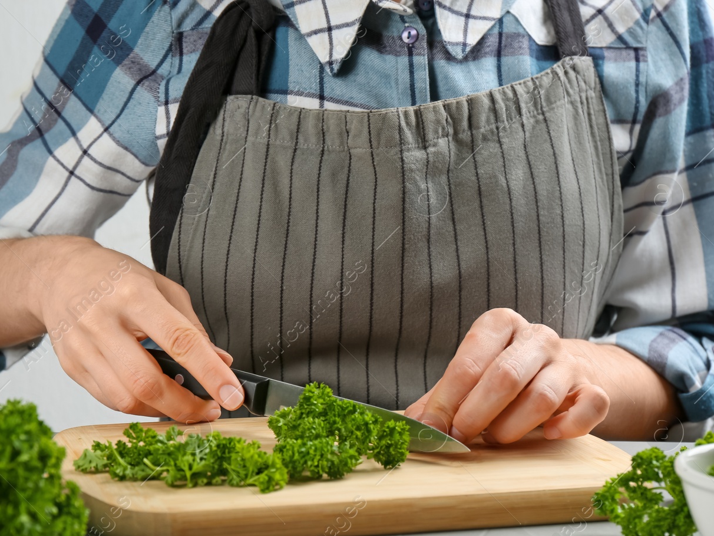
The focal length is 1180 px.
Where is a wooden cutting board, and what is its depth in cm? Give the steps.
Location: (352, 498)
Edge pixels: (88, 503), (630, 460)
Size in pixels = √((630 − 88)² + (503 − 460)²) = 544 px
Real size ≈ 27.0 cm
Distance = focal length × real size ÷ size in pixels = 1180 × 27.0 ÷ 544 = 58.6 cm
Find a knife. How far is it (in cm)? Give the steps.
Location: (287, 395)
Edge pixels: (145, 347), (468, 449)
Size in pixels = √((468 − 145)² + (449 − 347)²) = 339 px
Real size ≈ 20.0 cm
Distance = focal length × real size ÷ size in pixels = 1180 × 20.0 ÷ 339 = 69.6 cm
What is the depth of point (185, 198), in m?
0.796
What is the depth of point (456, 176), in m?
0.766
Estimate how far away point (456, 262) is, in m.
0.771
